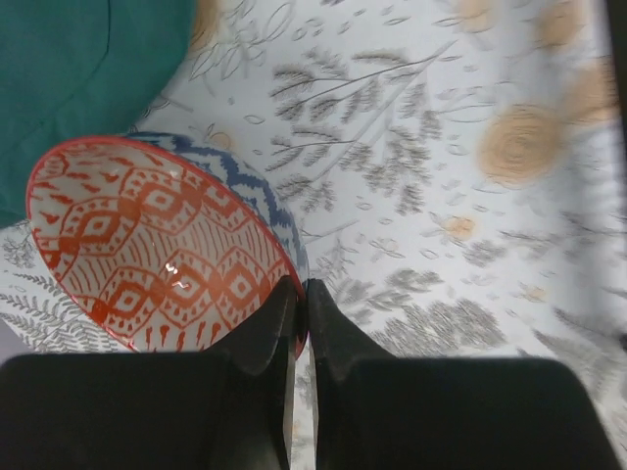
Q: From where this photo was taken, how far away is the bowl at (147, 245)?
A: approx. 17.1cm
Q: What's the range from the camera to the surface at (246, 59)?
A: approx. 18.8cm
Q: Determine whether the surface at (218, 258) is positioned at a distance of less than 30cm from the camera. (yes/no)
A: yes
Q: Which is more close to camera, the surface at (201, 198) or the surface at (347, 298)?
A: the surface at (201, 198)
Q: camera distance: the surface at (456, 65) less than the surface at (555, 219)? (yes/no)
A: yes
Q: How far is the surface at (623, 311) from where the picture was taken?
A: approx. 23.1cm
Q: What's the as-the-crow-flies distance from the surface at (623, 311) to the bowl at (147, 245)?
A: approx. 27.4cm
